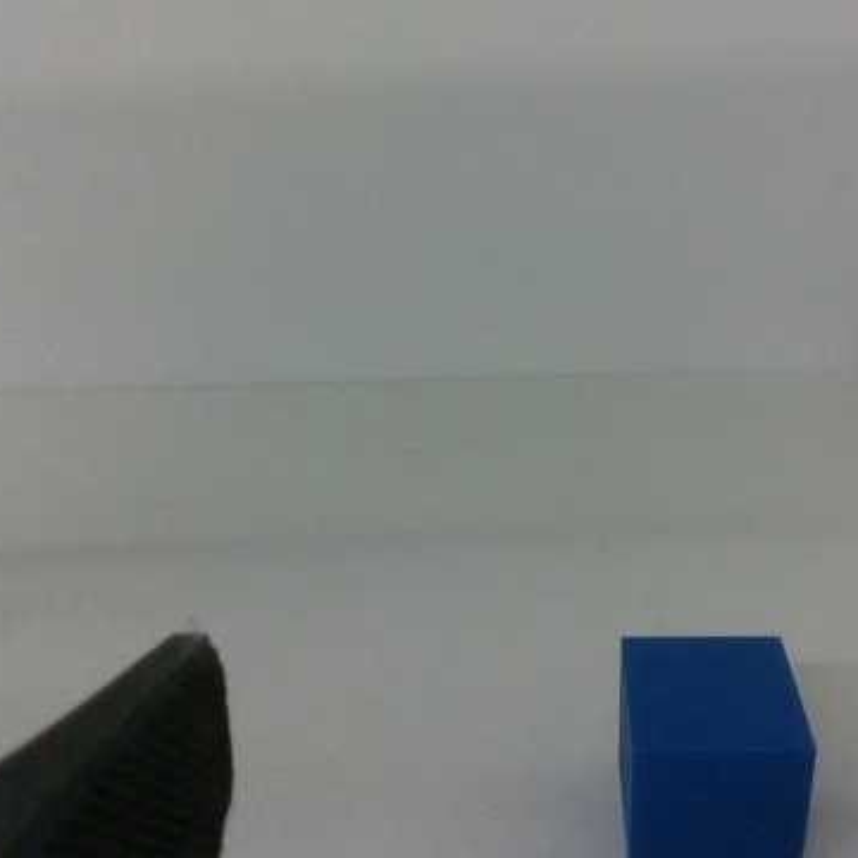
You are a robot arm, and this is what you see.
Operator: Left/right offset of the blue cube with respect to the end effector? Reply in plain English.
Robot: I need to move sideways to line up with the blue cube, and the move is 54 millimeters to the right.
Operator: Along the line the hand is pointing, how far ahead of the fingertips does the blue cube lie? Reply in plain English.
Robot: To be level with the blue cube, the gripper must still advance 150 millimeters.
